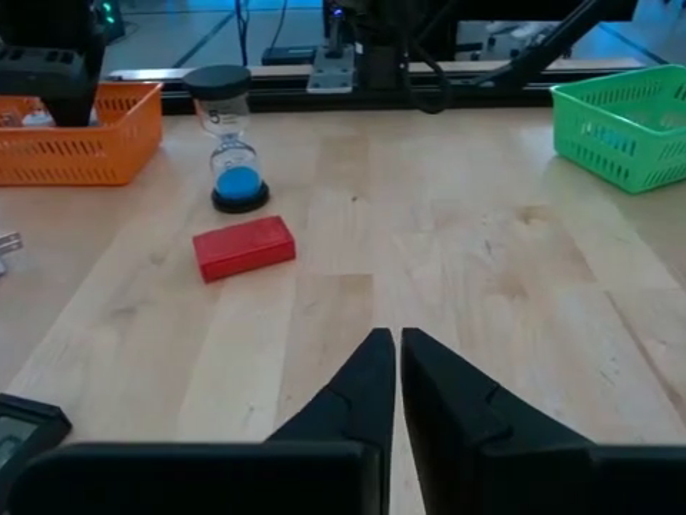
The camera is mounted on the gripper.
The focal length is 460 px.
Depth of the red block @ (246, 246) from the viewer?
approx. 29.8cm
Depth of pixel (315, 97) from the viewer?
approx. 50.9cm
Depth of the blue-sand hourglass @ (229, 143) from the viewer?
approx. 34.1cm
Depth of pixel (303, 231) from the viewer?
approx. 33.7cm
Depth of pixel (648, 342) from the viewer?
approx. 24.3cm
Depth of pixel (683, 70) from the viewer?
approx. 42.2cm
